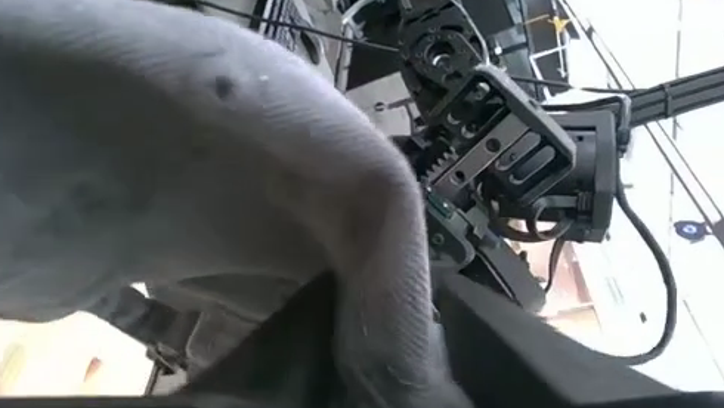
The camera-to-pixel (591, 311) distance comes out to 4.260 m.
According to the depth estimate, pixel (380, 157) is 0.080 m from the camera.
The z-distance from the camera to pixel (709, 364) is 3.644 m.
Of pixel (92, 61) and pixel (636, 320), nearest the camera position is pixel (92, 61).
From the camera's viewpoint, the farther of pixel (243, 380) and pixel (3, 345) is pixel (3, 345).
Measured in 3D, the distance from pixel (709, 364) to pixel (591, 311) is 0.879 m.
